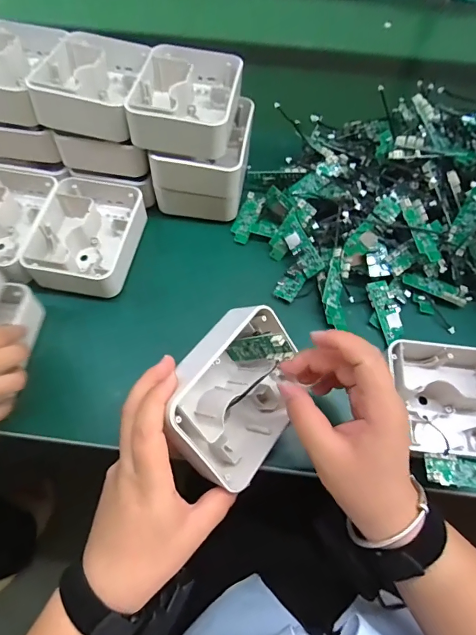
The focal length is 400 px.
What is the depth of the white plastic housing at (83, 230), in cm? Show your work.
Edge pixels: (103, 181), (63, 291)
Physical span ≈ 13.1 cm
Span in pixels = √((103 - 63)² + (291 - 181)²) = 117 px
Depth = focal length · physical span / span in pixels = 400 · 13.1 / 117 = 44.8 cm
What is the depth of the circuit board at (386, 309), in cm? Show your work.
Edge pixels: (376, 281), (398, 339)
Physical span ≈ 6.6 cm
Span in pixels = √((398 - 376)² + (339 - 281)²) = 62 px
Depth = focal length · physical span / span in pixels = 400 · 6.6 / 62 = 42.6 cm
